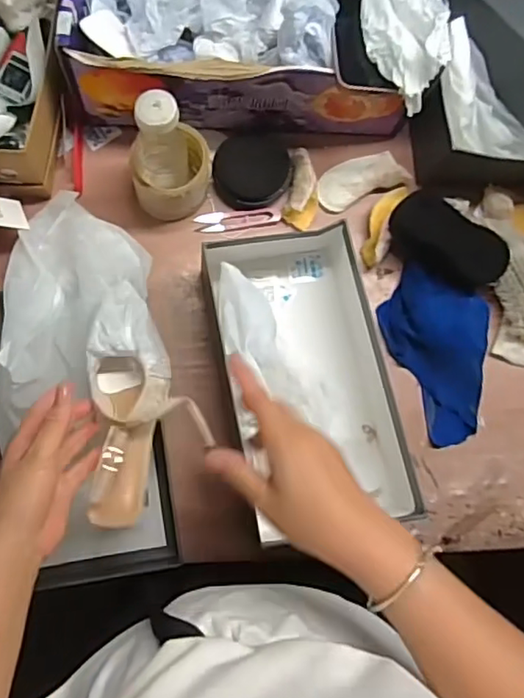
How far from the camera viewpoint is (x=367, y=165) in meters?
0.696

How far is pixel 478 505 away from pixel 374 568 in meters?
0.310

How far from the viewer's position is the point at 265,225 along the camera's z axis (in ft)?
2.246

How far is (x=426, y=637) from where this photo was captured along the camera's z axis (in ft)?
1.251

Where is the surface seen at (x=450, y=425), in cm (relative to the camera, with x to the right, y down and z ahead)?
(20.0, 7.7, 67.0)

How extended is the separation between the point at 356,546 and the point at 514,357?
386 mm

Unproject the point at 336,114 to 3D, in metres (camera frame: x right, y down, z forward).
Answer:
(0.086, -0.273, 0.654)

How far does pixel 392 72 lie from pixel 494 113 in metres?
0.175

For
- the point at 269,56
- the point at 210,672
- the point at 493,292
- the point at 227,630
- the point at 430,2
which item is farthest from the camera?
the point at 493,292

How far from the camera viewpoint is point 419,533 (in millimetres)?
655

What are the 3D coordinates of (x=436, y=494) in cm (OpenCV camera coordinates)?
(17.9, 14.7, 66.0)

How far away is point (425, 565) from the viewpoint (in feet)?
1.290

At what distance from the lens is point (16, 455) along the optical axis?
1.428 feet

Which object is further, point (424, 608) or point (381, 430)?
point (381, 430)

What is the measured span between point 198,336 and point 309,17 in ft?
1.168

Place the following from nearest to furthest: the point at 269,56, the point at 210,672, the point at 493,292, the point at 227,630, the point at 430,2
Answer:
the point at 210,672
the point at 227,630
the point at 430,2
the point at 269,56
the point at 493,292

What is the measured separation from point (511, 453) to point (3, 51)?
28.49 inches

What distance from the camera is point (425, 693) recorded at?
334 millimetres

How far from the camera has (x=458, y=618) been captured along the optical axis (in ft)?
1.252

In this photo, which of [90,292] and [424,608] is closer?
[424,608]

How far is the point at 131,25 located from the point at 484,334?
1.732ft

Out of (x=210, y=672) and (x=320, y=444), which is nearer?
(x=210, y=672)

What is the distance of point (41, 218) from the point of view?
632 millimetres
